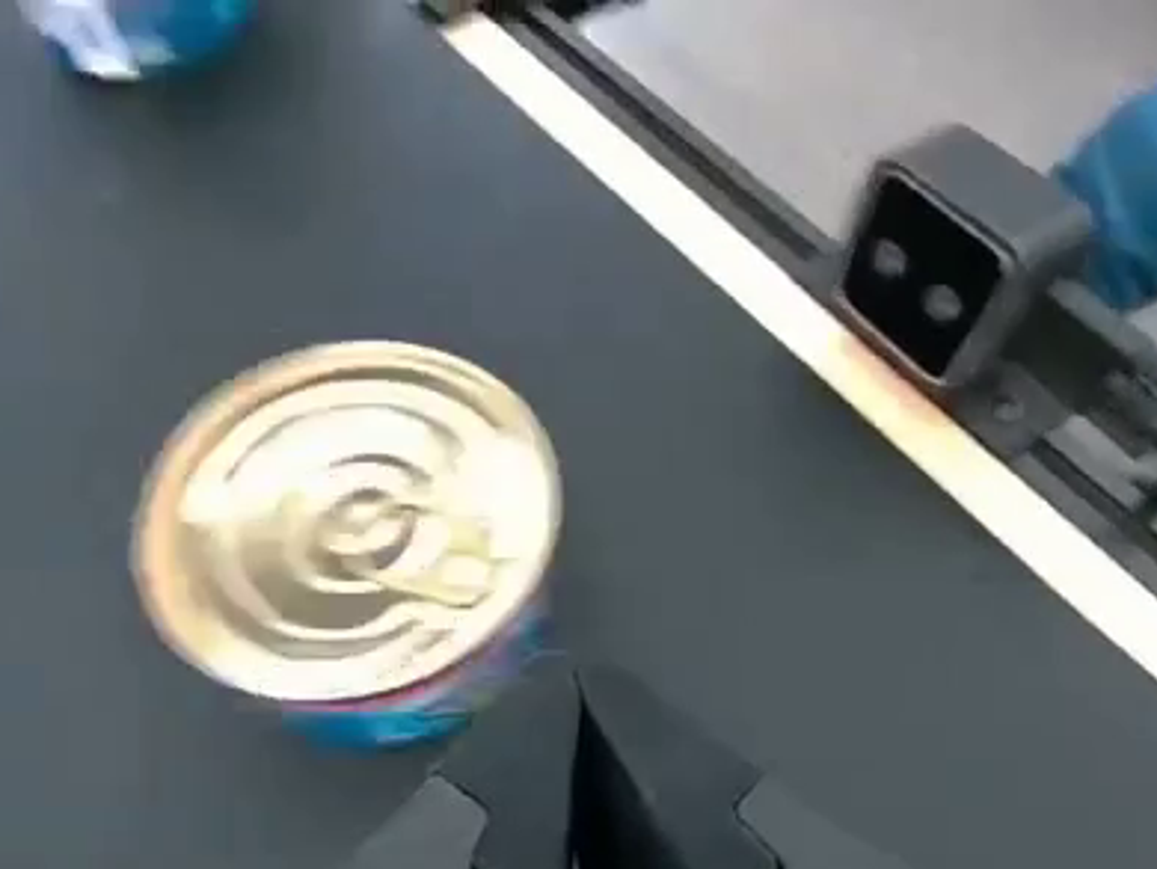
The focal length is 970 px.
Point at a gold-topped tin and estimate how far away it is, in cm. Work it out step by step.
Position in the image: (348, 517)
Edges: (138, 573), (556, 469)
Span in the image = √((556 - 138)² + (573 - 469)²) = 431 px
True span ≈ 8.8 cm
Distance from the camera = focal length · true span / span in the image = 970 · 8.8 / 431 = 19.8 cm
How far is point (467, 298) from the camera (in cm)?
28.4
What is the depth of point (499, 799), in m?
0.071
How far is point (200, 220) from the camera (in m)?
0.314
